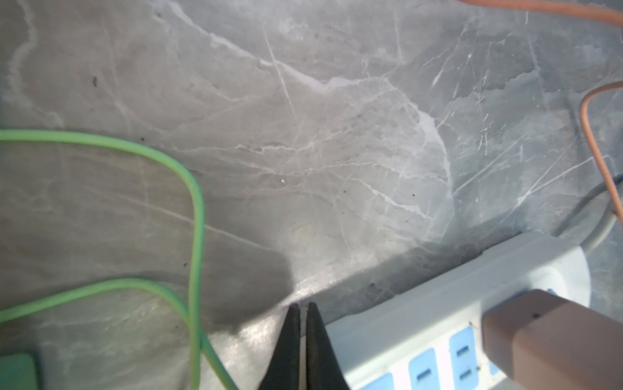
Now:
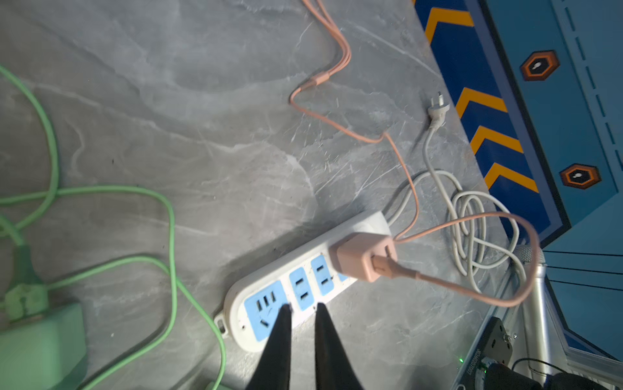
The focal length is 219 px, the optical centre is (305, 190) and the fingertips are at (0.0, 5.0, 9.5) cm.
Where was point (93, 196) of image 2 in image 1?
[56, 150]
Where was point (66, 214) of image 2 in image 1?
[4, 182]
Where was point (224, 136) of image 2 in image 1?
[314, 57]
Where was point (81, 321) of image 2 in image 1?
[34, 384]
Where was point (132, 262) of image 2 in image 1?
[128, 289]
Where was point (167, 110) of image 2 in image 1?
out of view
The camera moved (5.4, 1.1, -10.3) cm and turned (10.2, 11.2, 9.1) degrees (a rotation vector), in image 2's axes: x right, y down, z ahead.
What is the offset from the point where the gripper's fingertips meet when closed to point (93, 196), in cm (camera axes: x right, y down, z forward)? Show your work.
In image 1: (56, 150)
Lens distortion: small
Corrected for the turn = (56, 150) rotated by (-10.2, -11.2, -9.1) degrees = (-73, 239)
Parallax in x = -73 - 93 = -166 px
Pixels from centre = -73 - 305 = -378 px
Depth = (focal length * move right - pixels from centre * move ahead) / parallax = (219 * 5.4 - (-378) * (-10.3)) / (-166) = (1182.6 - 3893.4) / (-166) = -2710.8 / (-166) = 16.3 cm
Right of the camera = (x - centre x) * depth / focal length = (93 - 305) * 16.3 / 219 = -15.8 cm
Down from the camera = (y - centre y) * depth / focal length = (196 - 190) * 16.3 / 219 = 0.4 cm
From the fingertips = (right, down, depth) - fingertips = (-15.8, 0.4, 16.3) - (0.0, 5.0, 9.5) = (-15.8, -4.6, 6.8) cm
Would the fingertips close on that exact spot? no
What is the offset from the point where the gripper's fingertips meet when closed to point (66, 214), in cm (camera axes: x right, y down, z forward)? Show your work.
In image 1: (4, 182)
Lens distortion: small
Corrected for the turn = (4, 182) rotated by (-10.2, -11.2, -9.1) degrees = (-178, 300)
Parallax in x = -178 - 66 = -244 px
Pixels from centre = -178 - 305 = -483 px
Depth = (focal length * move right - pixels from centre * move ahead) / parallax = (219 * 5.4 - (-483) * (-10.3)) / (-244) = (1182.6 - 4974.9) / (-244) = -3792.3 / (-244) = 15.5 cm
Right of the camera = (x - centre x) * depth / focal length = (66 - 305) * 15.5 / 219 = -16.9 cm
Down from the camera = (y - centre y) * depth / focal length = (214 - 190) * 15.5 / 219 = 1.7 cm
From the fingertips = (right, down, depth) - fingertips = (-16.9, 1.7, 15.5) - (0.0, 5.0, 9.5) = (-16.9, -3.3, 6.0) cm
Would the fingertips close on that exact spot? no
